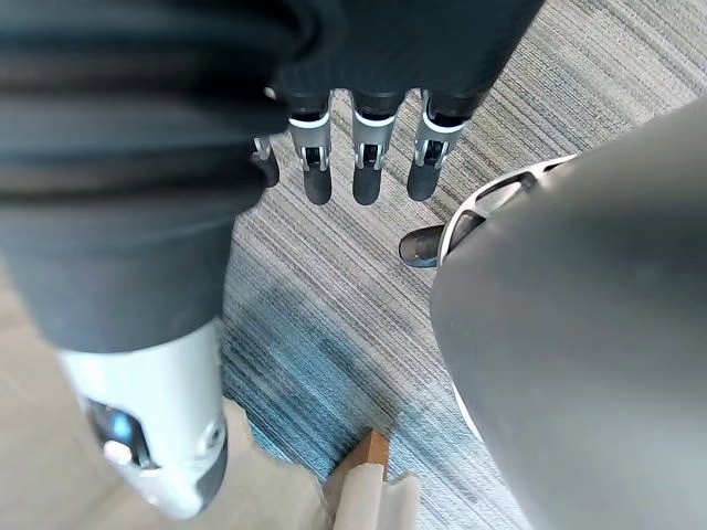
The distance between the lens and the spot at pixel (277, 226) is 0.608m.
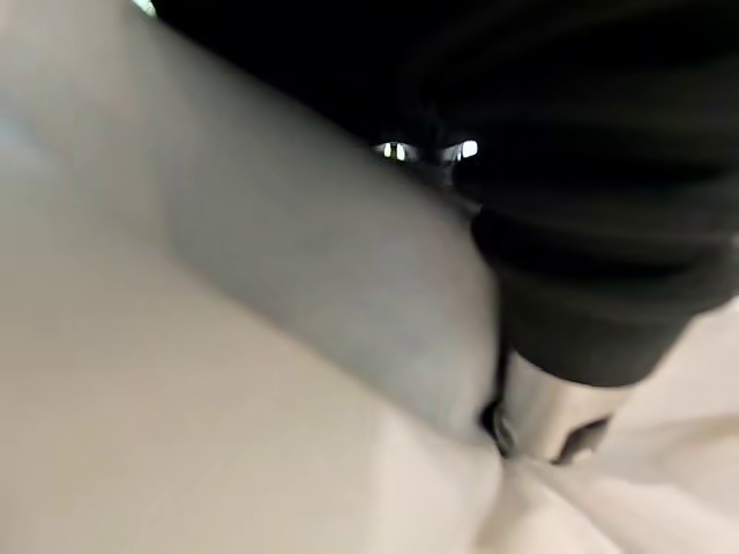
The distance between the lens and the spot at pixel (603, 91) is 0.067m.
